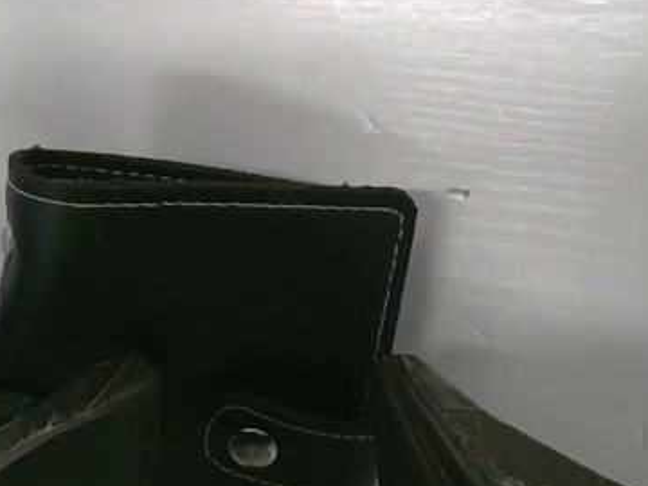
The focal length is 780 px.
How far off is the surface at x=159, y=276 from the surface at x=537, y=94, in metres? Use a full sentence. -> The distance of the surface at x=537, y=94 from the surface at x=159, y=276 is about 0.076 metres.
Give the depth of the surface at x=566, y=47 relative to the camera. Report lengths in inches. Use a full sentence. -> The estimated depth of the surface at x=566, y=47 from the camera is 5.5 inches.
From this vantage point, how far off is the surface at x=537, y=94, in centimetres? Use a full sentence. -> From where the picture was taken, the surface at x=537, y=94 is about 14.4 centimetres away.
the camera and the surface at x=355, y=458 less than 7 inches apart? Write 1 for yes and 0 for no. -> 1
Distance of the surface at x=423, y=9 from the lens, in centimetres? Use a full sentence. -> The surface at x=423, y=9 sits 14.9 centimetres from the camera.
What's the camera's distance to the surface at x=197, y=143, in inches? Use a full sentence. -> The estimated depth of the surface at x=197, y=143 from the camera is 6.9 inches.
